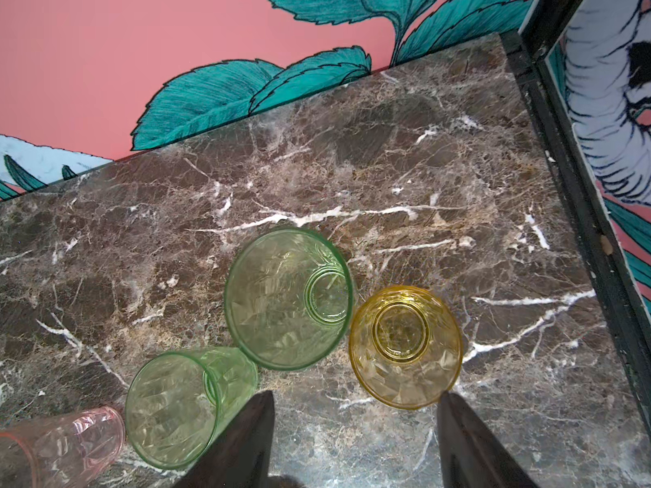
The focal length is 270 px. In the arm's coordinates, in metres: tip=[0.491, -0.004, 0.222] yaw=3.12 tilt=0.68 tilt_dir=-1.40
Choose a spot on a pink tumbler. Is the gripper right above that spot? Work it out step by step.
Pink tumbler: at (48, 453)
Spot straight below the gripper: (379, 343)
Error right in the image ≈ -0.290 m
Error up in the image ≈ -0.083 m
Image right, in the arm's axes = (cos(yaw), sin(yaw)) = (cos(3.12), sin(3.12)) = (-1.000, 0.022)
Image up, in the arm's axes = (-sin(yaw), cos(yaw)) = (-0.022, -1.000)
Move = error right × image right + error up × image up = -0.290 × (-1.000, 0.022) + (-0.083) × (-0.022, -1.000) = (0.292, 0.077) m
Target = tip + move = (0.491, -0.004) + (0.292, 0.077) = (0.783, 0.073) m
Length of the move = √(0.292² + 0.077²) = 0.302 m
Lined up (within 0.02 m)? 0.302 ≥ 0.02, so no
